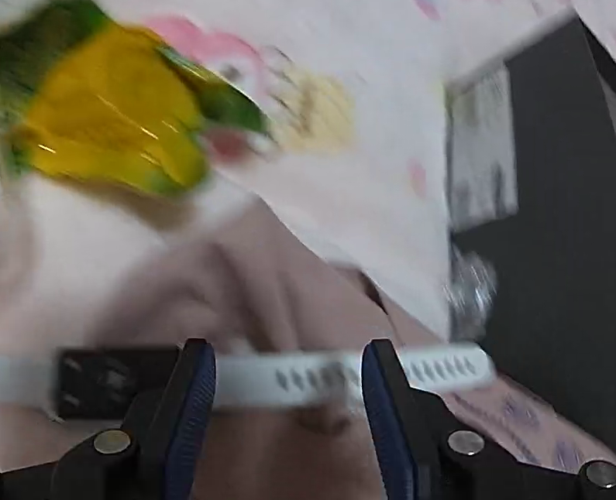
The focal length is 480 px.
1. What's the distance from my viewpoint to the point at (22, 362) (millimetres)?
125 millimetres.
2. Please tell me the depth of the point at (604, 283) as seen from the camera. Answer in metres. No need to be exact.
0.18 metres.
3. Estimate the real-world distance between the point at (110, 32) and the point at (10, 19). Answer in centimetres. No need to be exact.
4 centimetres.
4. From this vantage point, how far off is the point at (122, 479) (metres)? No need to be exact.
0.07 metres.
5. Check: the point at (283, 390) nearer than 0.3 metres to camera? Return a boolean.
True
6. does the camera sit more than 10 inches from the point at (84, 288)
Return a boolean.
False
